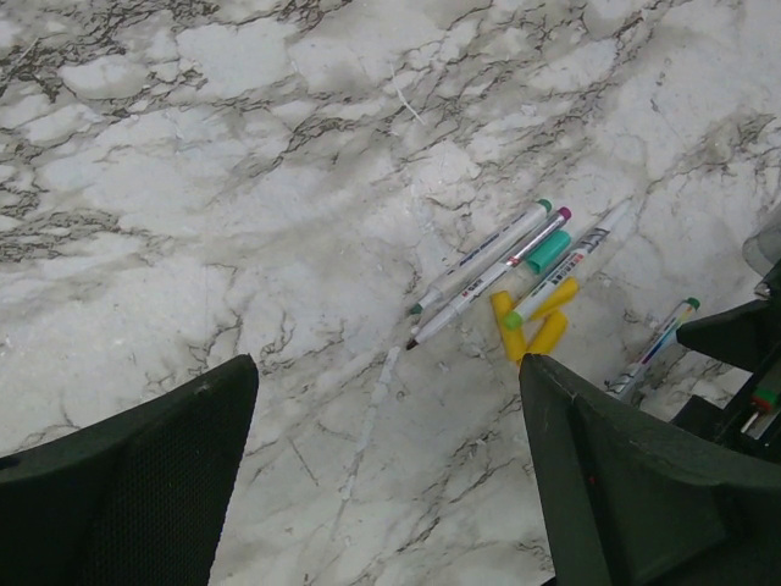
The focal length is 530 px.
State the distance between the gripper fingertips and the yellow block located at column 514, row 336. Use cm. No need to be exact. Format: JSON
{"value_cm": 18}

Which way is the teal cap located at column 550, row 249 from the gripper, left or right? Format: JSON
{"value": "right"}

Measure the gap from the fingertips to the white pen located at column 457, row 305. Use cm. No need to be exact. Format: JSON
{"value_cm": 16}

Tell me the along-axis distance from the gripper's tips to the teal cap located at column 550, row 249. Use cm. No need to be exact. Format: JSON
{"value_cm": 15}

